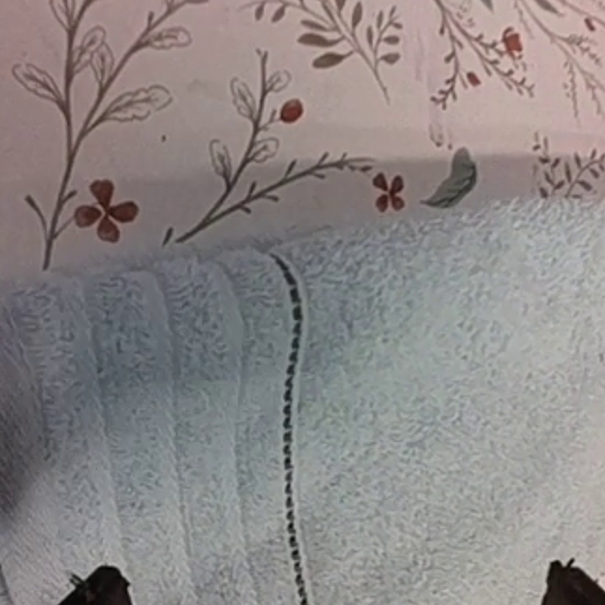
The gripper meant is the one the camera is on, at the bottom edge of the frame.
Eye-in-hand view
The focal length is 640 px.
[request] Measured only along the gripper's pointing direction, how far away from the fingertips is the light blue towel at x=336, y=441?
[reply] 0.061m in the pointing direction.
